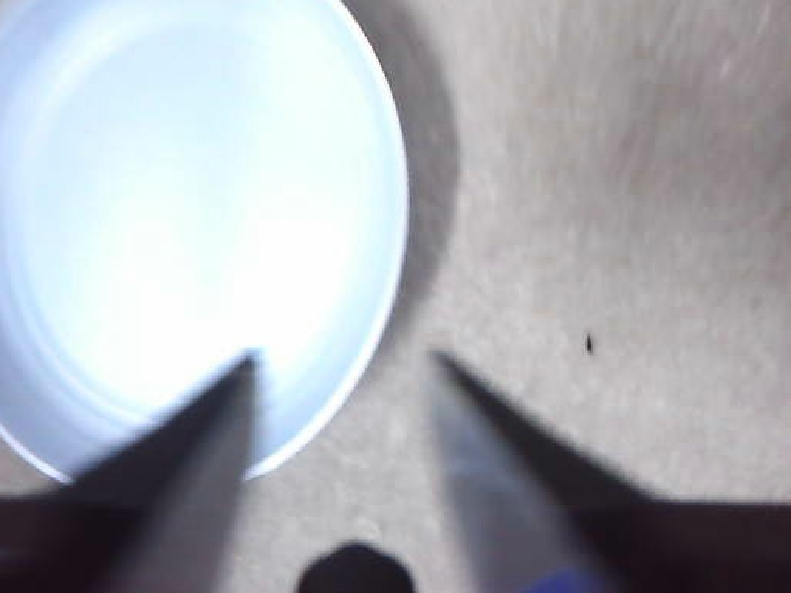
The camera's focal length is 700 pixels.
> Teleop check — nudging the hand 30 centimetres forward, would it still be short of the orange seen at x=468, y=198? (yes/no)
not visible
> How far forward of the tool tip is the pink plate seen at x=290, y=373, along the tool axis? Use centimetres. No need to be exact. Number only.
no pink plate in view
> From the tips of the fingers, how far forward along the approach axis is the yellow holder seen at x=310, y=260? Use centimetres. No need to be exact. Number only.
yellow holder not found
